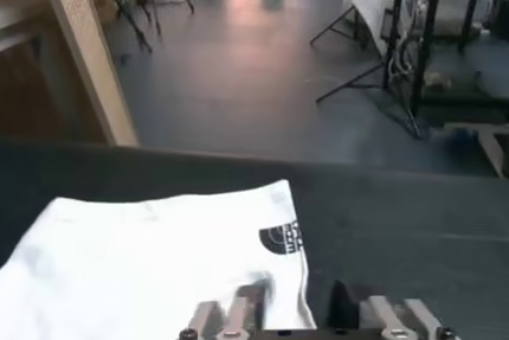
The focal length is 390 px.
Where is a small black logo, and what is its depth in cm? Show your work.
Position in the image: (282, 237)
Edge pixels: (263, 244), (301, 235)
Size in pixels = √((301 − 263)² + (244 − 235)²) = 39 px
True size ≈ 2.6 cm
Distance = focal length × true size ÷ size in pixels = 390 × 2.6 ÷ 39 = 26.0 cm
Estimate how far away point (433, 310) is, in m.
0.21
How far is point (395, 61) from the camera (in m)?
1.97
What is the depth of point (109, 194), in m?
0.30
